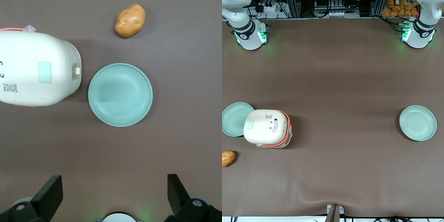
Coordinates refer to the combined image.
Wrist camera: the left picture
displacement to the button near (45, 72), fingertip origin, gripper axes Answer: left: 16.6 cm, up: 10.7 cm, forward: 23.4 cm
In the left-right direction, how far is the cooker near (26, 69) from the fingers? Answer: left: 20.5 cm
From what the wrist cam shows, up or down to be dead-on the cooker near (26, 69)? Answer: up
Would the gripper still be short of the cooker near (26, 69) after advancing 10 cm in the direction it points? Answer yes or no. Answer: yes
